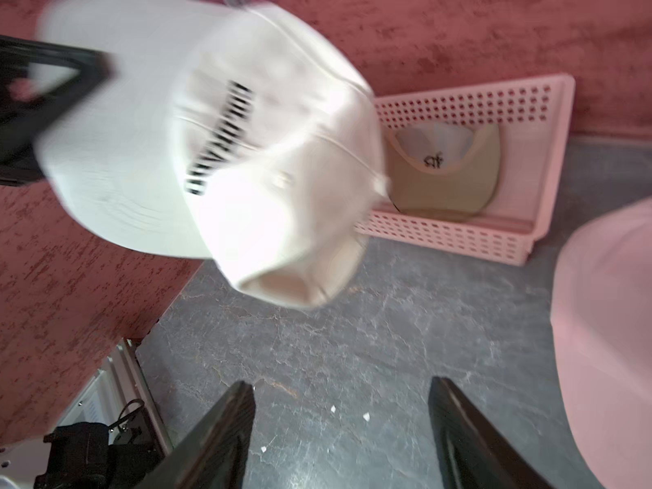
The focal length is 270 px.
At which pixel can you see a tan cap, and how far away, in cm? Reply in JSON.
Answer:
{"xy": [447, 178], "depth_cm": 42.9}

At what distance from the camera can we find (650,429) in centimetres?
21.5

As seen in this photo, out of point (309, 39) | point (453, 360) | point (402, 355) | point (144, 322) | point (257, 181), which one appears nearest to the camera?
point (257, 181)

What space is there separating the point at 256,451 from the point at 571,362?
0.404 m

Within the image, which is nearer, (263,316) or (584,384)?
(584,384)

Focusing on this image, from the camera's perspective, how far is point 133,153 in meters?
0.184

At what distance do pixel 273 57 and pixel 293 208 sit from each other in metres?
0.104

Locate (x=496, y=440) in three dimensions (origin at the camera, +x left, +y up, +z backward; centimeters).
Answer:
(-4.2, -4.5, -6.6)

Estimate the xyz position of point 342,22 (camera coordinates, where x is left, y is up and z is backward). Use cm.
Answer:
(-3.2, 39.5, -51.5)

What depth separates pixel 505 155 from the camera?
429mm

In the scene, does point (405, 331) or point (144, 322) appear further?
point (144, 322)

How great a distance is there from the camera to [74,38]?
0.176 meters

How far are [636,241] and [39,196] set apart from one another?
2.732 ft

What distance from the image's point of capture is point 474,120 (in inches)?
18.36

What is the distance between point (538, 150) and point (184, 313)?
730 mm

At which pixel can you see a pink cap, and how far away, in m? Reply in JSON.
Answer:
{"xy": [646, 322], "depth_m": 0.211}

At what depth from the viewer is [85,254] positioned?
582 millimetres

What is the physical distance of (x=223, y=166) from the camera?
0.561 feet

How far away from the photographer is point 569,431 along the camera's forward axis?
10.21 inches
